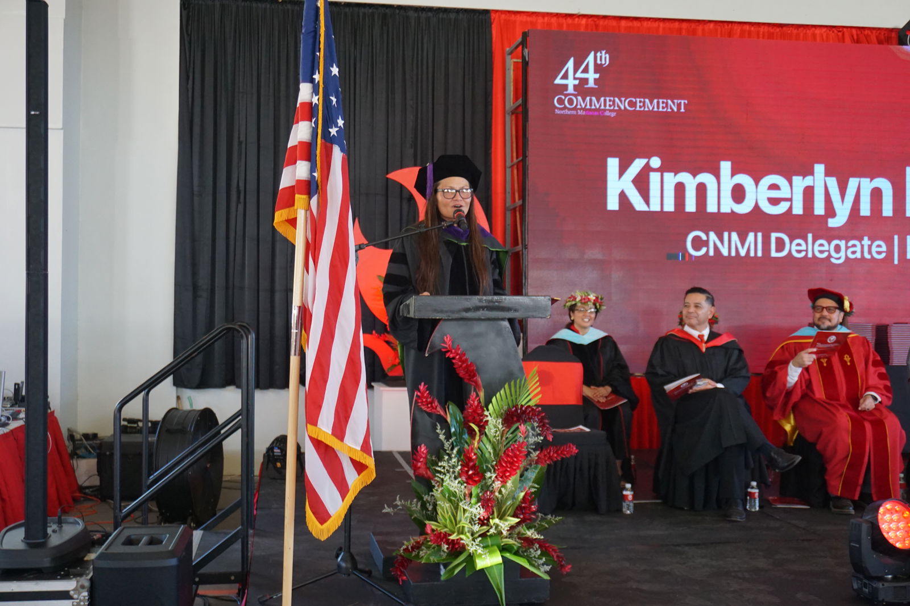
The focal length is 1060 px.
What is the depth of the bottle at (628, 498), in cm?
585.0
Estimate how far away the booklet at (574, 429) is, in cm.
600.0
